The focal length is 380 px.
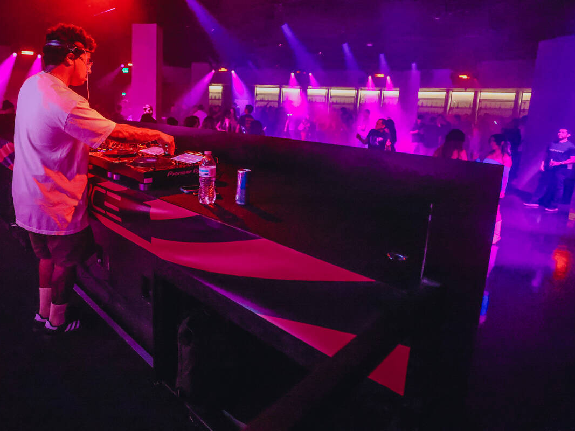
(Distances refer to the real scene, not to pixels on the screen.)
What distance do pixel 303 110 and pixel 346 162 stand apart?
13.8 metres

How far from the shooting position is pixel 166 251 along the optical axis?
6.16 feet

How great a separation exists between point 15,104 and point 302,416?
683 inches

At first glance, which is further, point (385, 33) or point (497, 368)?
point (385, 33)

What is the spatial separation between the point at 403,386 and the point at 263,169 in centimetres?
160

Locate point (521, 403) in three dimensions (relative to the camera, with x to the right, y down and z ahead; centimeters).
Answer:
(124, 100, 207)

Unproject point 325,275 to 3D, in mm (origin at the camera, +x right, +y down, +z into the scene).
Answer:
(129, 203, 1314)

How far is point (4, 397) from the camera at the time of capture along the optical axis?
181cm

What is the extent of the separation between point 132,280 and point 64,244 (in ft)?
1.47

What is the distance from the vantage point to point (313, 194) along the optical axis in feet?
6.84

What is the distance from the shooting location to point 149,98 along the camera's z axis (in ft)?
22.4

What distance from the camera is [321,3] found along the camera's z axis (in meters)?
6.46

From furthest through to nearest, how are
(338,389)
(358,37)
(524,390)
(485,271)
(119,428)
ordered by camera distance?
(358,37) → (524,390) → (119,428) → (485,271) → (338,389)

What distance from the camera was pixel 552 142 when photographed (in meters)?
7.39

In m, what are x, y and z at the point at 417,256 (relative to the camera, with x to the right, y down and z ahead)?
(0.42, 0.13, 1.25)

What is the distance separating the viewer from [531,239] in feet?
16.9

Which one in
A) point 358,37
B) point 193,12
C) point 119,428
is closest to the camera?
point 119,428

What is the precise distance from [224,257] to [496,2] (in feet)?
21.0

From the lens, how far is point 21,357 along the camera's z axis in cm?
211

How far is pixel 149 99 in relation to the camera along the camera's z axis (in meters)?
6.83

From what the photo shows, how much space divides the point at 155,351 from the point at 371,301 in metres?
1.12

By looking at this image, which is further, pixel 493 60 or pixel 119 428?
pixel 493 60

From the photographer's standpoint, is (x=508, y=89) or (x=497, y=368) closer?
(x=497, y=368)
